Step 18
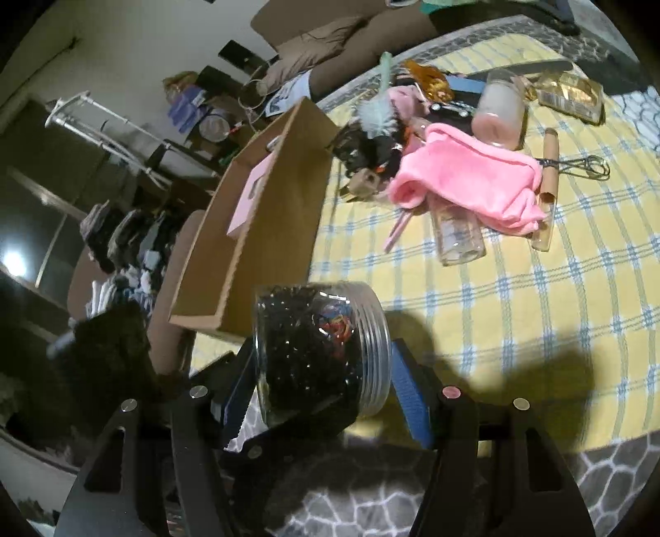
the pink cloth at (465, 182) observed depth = 16.1 cm
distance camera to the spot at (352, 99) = 42.6 cm
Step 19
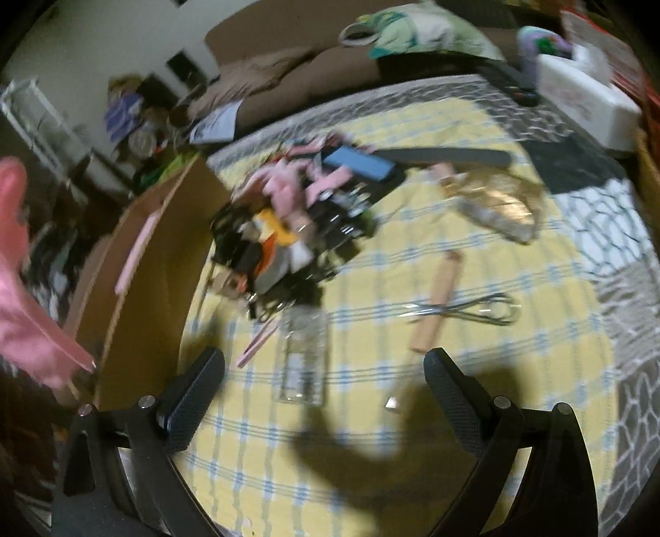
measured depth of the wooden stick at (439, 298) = 16.4 cm
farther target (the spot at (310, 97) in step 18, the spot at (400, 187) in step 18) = the spot at (310, 97) in step 18
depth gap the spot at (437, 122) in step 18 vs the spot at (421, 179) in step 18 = 4.4 cm
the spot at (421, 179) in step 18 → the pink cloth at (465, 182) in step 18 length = 3.5 cm
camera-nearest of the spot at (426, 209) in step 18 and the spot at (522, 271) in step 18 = the spot at (522, 271) in step 18
